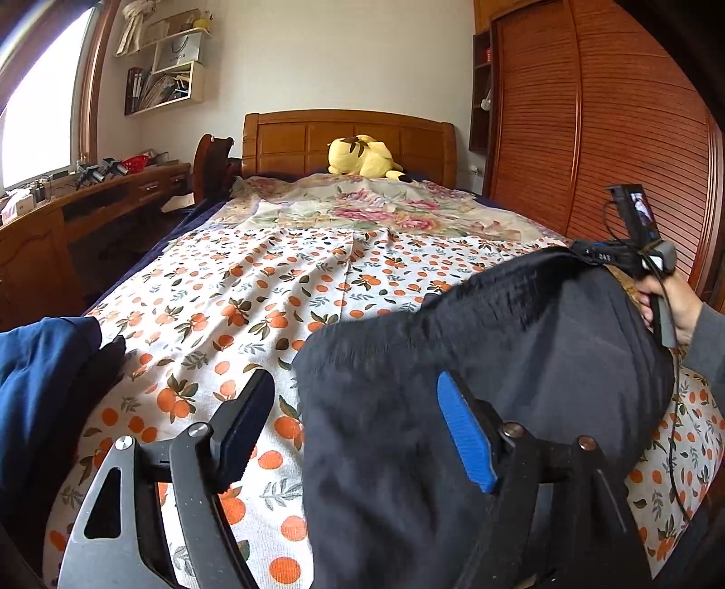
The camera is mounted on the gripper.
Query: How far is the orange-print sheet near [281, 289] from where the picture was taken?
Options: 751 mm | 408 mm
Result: 408 mm
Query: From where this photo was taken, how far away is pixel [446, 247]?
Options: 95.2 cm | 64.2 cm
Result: 64.2 cm
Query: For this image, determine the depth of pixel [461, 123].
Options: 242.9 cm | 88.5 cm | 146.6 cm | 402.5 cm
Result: 146.6 cm
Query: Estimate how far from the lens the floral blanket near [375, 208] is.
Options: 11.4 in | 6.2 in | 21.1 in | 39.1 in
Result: 39.1 in
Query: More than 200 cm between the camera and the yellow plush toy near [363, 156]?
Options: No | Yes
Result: No
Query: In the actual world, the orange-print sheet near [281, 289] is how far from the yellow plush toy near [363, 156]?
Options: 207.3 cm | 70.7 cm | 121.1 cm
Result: 121.1 cm
